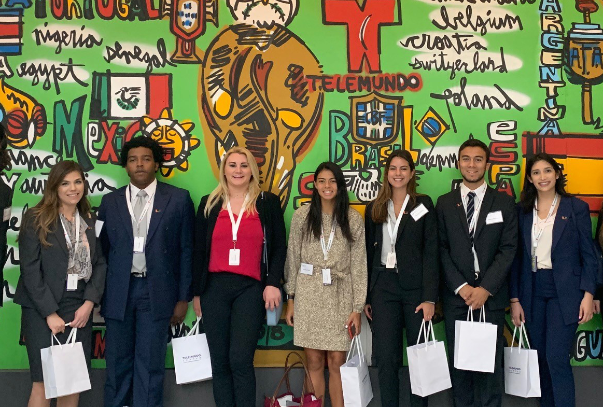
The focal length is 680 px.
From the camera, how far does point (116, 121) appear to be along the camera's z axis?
483cm

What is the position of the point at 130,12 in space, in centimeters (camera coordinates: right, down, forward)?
(-119, -134, 486)

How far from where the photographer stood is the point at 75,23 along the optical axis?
192 inches

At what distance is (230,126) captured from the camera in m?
4.78

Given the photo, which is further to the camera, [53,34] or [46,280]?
[53,34]

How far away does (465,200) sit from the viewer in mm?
4291

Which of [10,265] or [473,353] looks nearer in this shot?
[473,353]

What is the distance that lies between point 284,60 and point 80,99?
1450 mm

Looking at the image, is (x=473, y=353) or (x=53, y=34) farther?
(x=53, y=34)

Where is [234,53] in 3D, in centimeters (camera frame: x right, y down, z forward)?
(-46, -105, 479)

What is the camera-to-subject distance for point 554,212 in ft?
13.8

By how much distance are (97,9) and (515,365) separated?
373 cm

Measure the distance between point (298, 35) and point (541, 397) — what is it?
9.65 feet

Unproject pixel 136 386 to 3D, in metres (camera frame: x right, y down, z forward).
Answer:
(-1.03, 1.15, 4.37)

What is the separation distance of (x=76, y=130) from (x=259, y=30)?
145 cm

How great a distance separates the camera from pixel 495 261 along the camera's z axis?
4.13 meters

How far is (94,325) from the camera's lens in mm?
4723

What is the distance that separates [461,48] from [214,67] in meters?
1.74

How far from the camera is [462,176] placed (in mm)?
4523

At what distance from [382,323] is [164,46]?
2437 mm

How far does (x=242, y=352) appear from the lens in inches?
165
